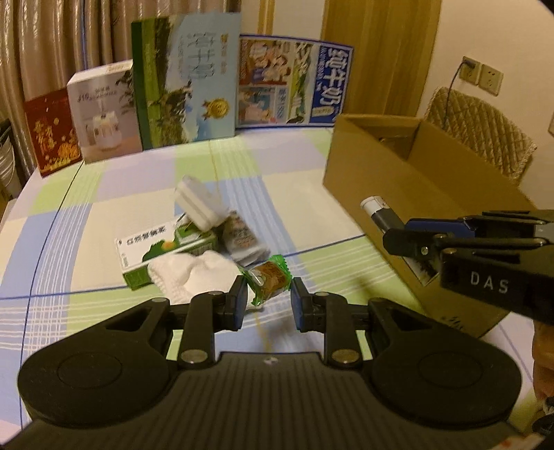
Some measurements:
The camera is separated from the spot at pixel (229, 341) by 22.5 cm.
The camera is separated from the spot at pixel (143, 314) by 8.5 cm.
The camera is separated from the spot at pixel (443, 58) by 64.5 cm.
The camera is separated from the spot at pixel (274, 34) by 77.1 cm.
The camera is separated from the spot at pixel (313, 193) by 40.9 cm.
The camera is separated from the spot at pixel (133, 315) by 8.1 cm.
